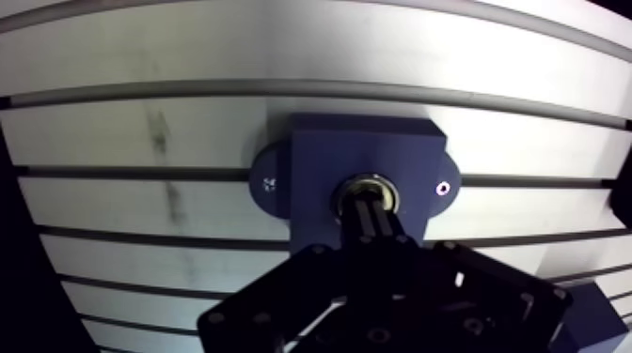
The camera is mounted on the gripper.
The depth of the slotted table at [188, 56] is 165 millimeters.
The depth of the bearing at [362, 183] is 171 millimeters.
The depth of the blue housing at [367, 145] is 165 millimeters.
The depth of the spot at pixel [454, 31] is 160 millimeters.
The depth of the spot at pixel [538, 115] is 184 millimeters.
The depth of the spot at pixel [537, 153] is 194 millimeters.
